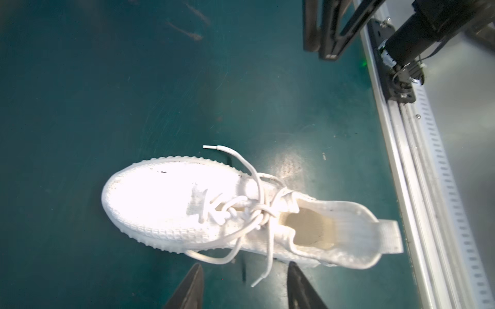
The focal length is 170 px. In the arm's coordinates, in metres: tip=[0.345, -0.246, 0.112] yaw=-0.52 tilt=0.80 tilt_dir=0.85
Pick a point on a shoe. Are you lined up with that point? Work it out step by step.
Shoe: pixel (188, 205)
Going straight down, the gripper lands at: (226, 249)
Offset right in the picture ≈ -0.038 m
Offset up in the picture ≈ 0.038 m
Picture right, in the arm's axes = (cos(yaw), sin(yaw)) = (cos(-0.52), sin(-0.52)) = (0.868, -0.497)
Picture up, in the arm's axes = (-sin(yaw), cos(yaw)) = (0.497, 0.868)
Move = offset right × picture right + offset up × picture up = -0.038 × (0.868, -0.497) + 0.038 × (0.497, 0.868) = (-0.014, 0.052) m
Goal = tip + move = (0.345, -0.246) + (-0.014, 0.052) = (0.331, -0.194) m
Distance to move = √((-0.014)² + 0.052²) = 0.054 m
Lined up (within 0.02 m)? 0.054 ≥ 0.02, so no
